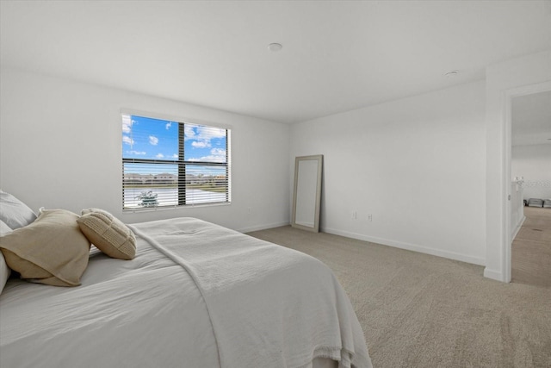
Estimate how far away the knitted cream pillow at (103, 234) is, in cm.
140.7
